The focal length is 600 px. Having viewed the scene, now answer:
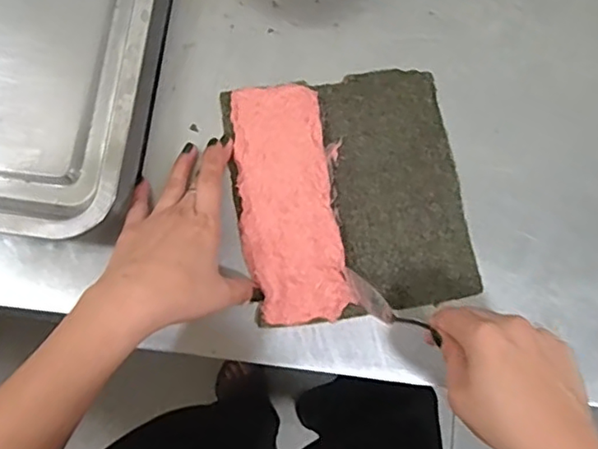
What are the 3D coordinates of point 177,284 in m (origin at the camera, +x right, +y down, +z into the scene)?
(-0.077, 0.037, 0.379)

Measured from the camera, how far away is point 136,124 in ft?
1.584

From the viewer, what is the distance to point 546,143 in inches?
20.09

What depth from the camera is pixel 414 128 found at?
497 mm

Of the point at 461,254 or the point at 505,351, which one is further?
the point at 461,254

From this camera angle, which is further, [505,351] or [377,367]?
[377,367]

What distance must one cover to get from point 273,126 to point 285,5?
0.373ft

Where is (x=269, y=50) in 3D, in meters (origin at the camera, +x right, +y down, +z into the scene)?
(-0.025, -0.148, 0.498)

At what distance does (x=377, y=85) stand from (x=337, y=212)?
11.5cm

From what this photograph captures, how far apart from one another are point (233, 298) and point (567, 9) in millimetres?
395

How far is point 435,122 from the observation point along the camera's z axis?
0.497 meters

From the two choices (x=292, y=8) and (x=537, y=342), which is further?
(x=292, y=8)

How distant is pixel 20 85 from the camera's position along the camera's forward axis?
49.2 centimetres

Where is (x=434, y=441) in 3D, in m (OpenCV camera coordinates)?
(0.157, 0.249, 0.720)

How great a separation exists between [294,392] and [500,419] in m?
0.948

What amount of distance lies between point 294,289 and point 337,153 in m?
0.116

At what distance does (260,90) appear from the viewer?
0.488 metres

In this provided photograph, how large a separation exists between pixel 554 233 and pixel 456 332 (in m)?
0.173

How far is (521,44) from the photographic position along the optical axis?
52.1 cm

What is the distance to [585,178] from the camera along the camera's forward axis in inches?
20.05

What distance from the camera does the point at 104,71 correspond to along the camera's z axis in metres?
0.493
